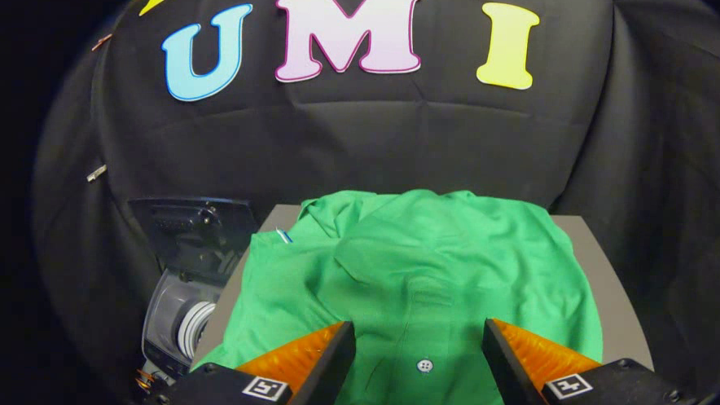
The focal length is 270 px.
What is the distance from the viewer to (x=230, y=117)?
66.4 cm

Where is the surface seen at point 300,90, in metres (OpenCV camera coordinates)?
(-0.167, -0.325, 0.624)

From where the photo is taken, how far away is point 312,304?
172 millimetres

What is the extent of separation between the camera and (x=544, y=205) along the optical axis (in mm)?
774

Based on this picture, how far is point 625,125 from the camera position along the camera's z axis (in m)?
0.415

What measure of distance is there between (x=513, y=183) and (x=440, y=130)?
32.5cm

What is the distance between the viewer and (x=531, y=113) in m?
0.597

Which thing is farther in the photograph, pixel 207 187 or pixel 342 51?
pixel 207 187

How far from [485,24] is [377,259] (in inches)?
27.43

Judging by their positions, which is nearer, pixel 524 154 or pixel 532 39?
pixel 532 39

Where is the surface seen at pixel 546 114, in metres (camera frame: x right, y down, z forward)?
(0.508, -0.301, 0.581)

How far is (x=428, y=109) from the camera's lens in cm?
64.2

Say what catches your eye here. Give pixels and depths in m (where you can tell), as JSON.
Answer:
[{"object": "grey table", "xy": [611, 278], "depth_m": 0.168}, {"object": "washing machine", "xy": [180, 317]}, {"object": "green buttoned shirt", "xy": [415, 278]}]

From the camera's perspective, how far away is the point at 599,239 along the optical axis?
56.2cm

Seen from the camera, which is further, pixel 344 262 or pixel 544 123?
pixel 544 123

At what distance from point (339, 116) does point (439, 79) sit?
27.7 centimetres

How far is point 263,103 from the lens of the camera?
64.2 cm

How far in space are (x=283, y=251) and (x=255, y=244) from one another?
1.41 inches
